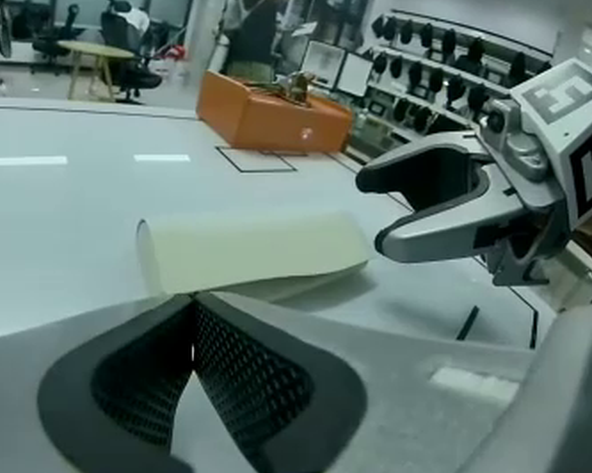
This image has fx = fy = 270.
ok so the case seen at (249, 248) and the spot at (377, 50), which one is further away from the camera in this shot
spot at (377, 50)
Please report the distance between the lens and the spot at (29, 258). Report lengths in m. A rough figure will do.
0.10
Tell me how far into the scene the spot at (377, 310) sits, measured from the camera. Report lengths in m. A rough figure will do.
0.21
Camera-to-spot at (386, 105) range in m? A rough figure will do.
3.08
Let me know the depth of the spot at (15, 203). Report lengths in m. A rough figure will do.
0.12
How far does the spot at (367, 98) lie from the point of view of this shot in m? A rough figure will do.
3.18
